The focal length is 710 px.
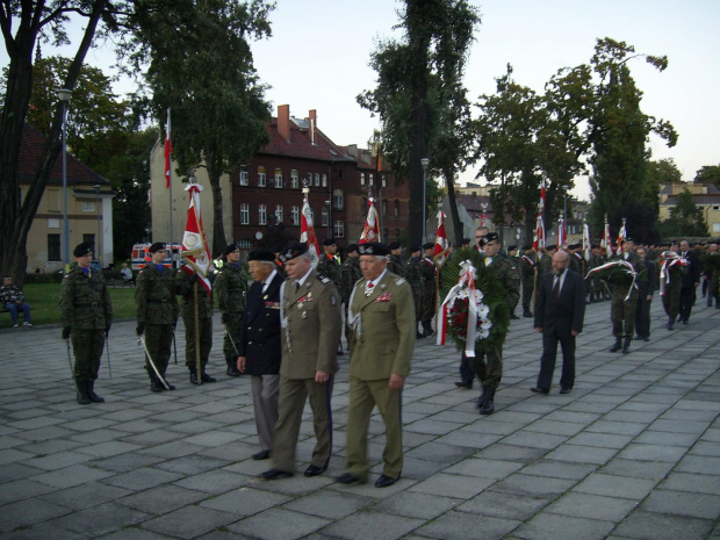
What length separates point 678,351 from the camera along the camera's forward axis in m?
13.3

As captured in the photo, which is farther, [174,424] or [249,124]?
[249,124]

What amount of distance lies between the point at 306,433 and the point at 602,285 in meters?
22.3

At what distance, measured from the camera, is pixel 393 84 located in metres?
27.9

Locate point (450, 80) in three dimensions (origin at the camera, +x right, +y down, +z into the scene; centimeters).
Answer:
(357, -750, 2812)

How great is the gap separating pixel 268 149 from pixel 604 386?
55464 mm

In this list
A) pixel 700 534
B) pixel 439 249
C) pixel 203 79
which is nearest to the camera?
pixel 700 534

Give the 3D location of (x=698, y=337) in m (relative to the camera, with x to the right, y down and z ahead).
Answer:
(7.40, 1.47, 15.50)

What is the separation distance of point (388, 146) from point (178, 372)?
26.3 meters

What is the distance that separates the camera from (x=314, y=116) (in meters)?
71.0

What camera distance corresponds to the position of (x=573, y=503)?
5.23m

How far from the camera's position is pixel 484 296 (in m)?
8.48

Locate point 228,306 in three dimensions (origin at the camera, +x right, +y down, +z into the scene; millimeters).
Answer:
(-2058, 562, 11078)

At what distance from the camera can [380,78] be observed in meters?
27.9

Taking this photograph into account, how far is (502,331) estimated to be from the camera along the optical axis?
8359 millimetres

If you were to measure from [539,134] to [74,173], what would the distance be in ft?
105

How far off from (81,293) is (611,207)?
5598 cm

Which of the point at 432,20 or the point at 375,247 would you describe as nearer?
the point at 375,247

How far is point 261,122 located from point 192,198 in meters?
32.1

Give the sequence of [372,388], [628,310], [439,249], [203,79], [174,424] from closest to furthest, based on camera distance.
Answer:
[372,388] → [174,424] → [628,310] → [439,249] → [203,79]

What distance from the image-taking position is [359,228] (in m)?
70.8

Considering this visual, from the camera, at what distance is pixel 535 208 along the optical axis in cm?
4103

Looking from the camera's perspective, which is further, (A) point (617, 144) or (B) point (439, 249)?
(A) point (617, 144)
